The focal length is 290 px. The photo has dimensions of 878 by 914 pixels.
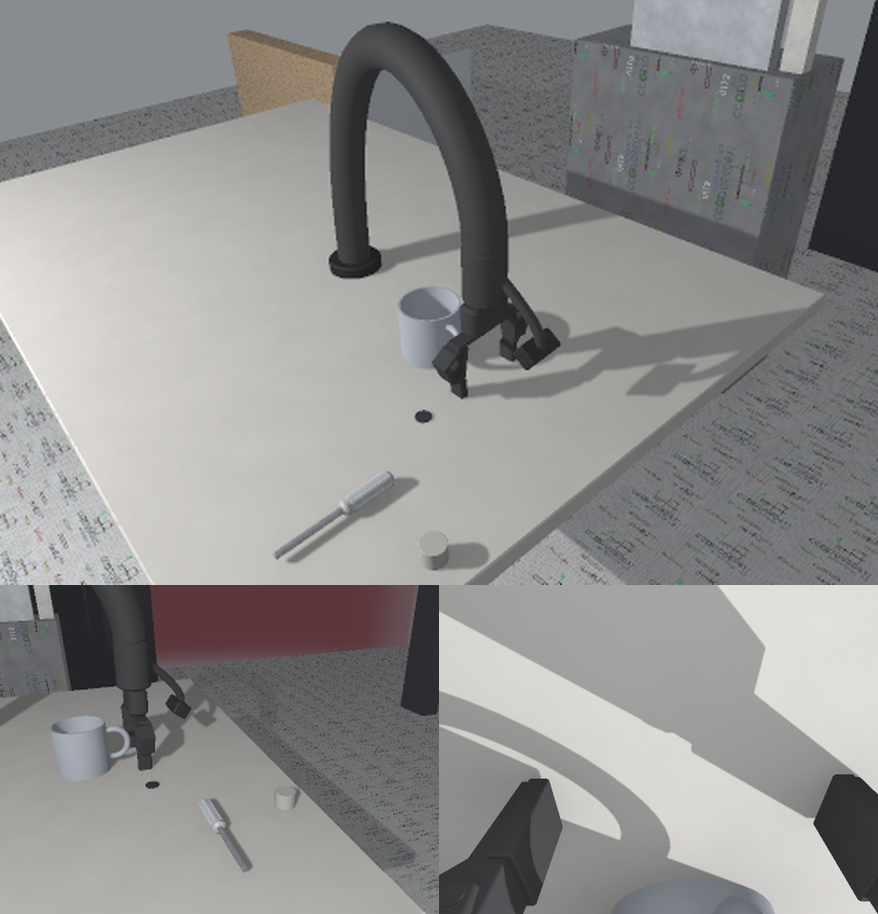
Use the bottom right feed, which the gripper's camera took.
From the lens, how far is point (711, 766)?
90mm

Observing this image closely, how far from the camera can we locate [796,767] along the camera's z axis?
0.295 ft

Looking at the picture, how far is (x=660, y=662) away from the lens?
7.1 centimetres

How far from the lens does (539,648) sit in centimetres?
6.9

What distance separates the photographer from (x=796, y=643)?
6.8 cm

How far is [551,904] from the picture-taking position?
14.3 centimetres

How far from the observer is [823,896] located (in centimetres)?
13.6

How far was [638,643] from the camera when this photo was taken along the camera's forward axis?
68mm

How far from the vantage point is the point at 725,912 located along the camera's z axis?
0.318 ft
